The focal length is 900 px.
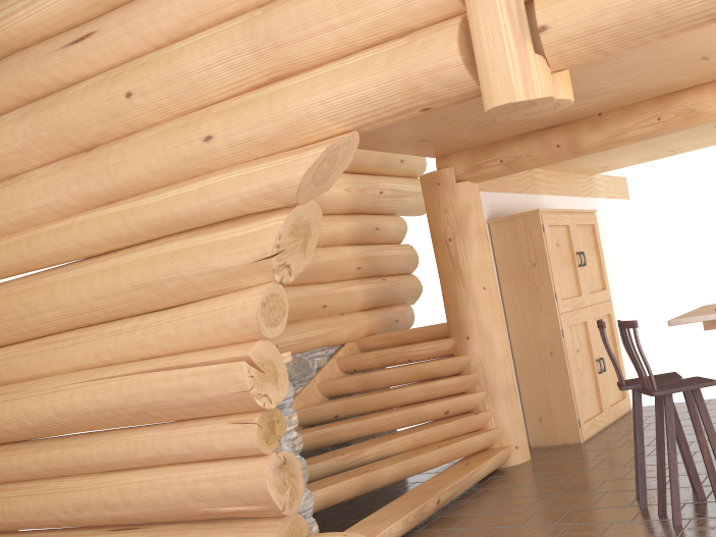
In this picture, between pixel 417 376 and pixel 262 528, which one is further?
pixel 417 376

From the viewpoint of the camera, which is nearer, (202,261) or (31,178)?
(202,261)

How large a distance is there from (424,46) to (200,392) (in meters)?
2.65

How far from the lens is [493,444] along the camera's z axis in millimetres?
8459

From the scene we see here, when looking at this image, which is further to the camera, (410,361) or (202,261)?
(410,361)

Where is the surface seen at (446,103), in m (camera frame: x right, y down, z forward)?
(0.50, -0.93, 5.15)

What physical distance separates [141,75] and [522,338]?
4.83 meters

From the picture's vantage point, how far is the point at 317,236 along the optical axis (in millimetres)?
6115

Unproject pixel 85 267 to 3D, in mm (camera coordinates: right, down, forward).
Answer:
(-1980, -3, 6710)

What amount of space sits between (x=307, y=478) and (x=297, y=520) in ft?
1.08

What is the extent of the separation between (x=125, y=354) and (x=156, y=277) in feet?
2.23

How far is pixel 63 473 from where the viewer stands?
6895 millimetres

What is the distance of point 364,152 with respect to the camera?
32.1 feet

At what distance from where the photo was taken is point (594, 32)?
14.9 feet

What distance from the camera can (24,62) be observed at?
684 cm

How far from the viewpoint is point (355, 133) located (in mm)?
5500

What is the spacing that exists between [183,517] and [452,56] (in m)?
3.59

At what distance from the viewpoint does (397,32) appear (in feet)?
17.2

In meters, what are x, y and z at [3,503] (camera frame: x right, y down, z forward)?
(-2.78, 1.86, 7.21)

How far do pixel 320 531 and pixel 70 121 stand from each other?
145 inches

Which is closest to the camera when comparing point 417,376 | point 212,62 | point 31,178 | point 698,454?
point 212,62

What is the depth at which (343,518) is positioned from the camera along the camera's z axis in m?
7.62

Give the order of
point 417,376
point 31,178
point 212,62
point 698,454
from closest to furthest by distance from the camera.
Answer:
point 212,62 → point 31,178 → point 698,454 → point 417,376
